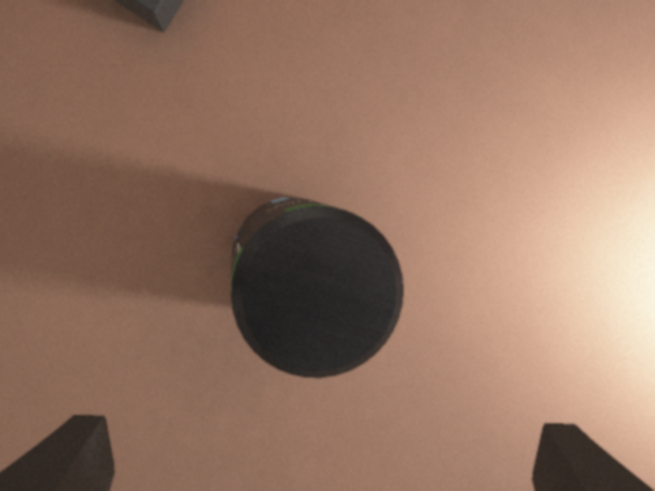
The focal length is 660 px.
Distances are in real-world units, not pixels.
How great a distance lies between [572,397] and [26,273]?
321 millimetres

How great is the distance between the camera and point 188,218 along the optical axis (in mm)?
354

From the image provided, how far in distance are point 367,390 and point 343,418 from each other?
21 millimetres

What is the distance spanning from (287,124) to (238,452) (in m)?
0.185

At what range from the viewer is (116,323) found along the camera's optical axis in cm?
35.5

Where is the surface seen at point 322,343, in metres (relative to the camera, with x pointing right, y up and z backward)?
(-0.002, -0.037, -0.246)

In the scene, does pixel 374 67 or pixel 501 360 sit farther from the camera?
pixel 501 360

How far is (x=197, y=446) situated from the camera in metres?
0.368

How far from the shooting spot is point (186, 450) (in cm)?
36.7

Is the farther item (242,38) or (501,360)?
(501,360)

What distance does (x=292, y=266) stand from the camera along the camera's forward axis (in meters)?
0.242

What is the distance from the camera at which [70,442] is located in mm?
131

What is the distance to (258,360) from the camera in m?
0.368

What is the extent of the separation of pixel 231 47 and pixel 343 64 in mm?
61

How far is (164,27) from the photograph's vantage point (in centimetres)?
33.6

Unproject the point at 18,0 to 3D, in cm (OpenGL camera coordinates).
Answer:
(-15.6, 12.3, -33.1)

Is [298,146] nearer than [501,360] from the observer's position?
Yes

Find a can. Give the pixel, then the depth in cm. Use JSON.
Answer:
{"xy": [314, 287], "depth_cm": 24.4}
